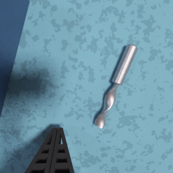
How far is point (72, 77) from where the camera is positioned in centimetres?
13.6

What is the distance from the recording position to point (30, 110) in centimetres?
14.1

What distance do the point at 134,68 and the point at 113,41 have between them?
0.100 ft

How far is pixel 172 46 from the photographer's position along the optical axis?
0.427ft

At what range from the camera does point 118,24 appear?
12.8cm

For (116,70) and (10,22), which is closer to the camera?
(10,22)

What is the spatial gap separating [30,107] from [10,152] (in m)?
0.052

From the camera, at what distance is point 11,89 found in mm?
138

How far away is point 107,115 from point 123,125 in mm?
18

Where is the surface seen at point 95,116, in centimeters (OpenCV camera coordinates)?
(0.9, 2.8, 14.1)

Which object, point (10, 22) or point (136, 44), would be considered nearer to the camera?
point (10, 22)

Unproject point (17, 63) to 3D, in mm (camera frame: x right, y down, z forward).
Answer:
(-62, -20, 134)

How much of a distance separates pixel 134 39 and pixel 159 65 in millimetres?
33

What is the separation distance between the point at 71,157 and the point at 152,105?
9.4 centimetres

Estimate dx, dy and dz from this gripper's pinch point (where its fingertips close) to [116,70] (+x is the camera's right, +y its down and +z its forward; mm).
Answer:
(51, -52, -1)

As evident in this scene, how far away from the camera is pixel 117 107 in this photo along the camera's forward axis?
14.0 centimetres

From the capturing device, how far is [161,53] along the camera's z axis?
131mm

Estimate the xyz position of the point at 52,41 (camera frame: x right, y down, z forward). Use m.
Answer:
(-0.030, -0.040, 0.131)

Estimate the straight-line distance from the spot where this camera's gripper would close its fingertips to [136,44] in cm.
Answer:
10.2

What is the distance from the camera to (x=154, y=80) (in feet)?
0.443

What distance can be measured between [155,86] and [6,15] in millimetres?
132

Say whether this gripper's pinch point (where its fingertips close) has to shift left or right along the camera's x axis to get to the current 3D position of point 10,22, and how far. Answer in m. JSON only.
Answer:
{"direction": "left", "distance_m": 0.030}

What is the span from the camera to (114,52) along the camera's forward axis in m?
0.132
